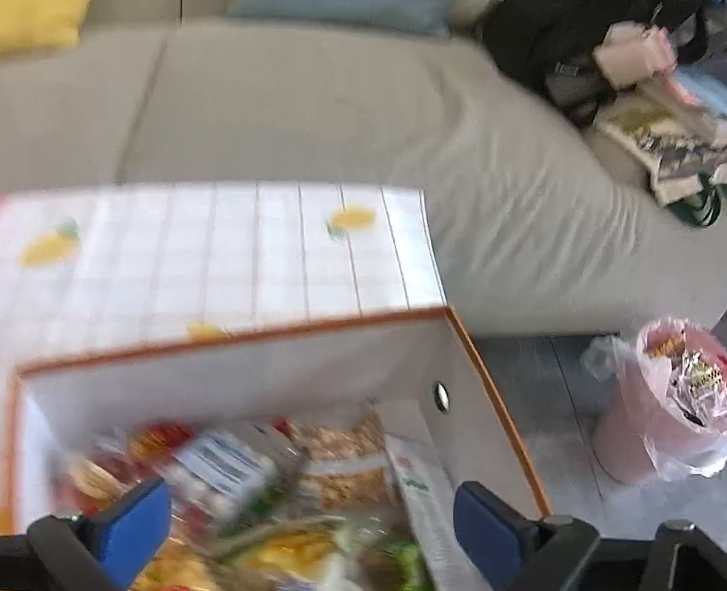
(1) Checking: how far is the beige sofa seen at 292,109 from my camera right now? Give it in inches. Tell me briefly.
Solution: About 30 inches from the camera.
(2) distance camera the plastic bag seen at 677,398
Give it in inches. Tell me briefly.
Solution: It's 28 inches away.
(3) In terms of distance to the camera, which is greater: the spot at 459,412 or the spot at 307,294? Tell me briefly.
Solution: The spot at 307,294 is further.
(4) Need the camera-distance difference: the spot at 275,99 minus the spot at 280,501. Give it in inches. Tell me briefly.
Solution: The spot at 275,99 sits 17 inches further back.
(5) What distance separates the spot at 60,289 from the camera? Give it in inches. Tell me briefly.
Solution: Depth: 19 inches.
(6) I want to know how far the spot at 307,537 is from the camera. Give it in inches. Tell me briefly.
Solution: 12 inches or so.
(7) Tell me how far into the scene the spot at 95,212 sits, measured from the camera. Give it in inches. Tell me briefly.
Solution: The spot at 95,212 sits about 23 inches away.
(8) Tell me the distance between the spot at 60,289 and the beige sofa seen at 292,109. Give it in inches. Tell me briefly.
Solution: The distance is about 16 inches.
